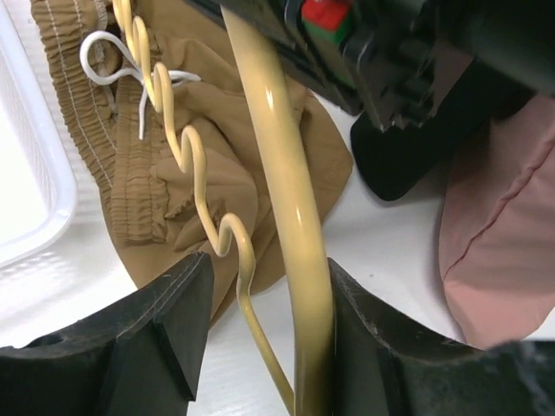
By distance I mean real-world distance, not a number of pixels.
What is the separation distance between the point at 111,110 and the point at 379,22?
326 mm

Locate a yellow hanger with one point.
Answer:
(285,174)

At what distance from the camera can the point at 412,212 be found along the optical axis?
0.44 m

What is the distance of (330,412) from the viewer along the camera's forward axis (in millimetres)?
114

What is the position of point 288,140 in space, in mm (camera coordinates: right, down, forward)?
(3, -17, 106)

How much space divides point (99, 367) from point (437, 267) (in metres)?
0.41

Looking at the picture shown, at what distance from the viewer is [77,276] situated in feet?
1.15

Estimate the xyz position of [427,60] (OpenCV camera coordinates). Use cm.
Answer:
(2.8, -2.8, 7.9)

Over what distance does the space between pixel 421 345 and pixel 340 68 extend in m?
0.06

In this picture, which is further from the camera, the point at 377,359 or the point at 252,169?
the point at 252,169

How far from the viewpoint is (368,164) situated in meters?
0.41

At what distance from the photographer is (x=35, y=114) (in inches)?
11.31

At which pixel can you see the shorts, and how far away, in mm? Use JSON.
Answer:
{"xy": [233, 165], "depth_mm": 324}

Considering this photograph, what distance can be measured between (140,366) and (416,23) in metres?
0.08

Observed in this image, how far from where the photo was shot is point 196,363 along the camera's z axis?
0.429ft

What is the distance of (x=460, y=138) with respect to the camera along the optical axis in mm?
332

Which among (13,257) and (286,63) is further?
(13,257)

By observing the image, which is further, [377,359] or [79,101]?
[79,101]

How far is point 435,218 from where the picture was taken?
43.9cm
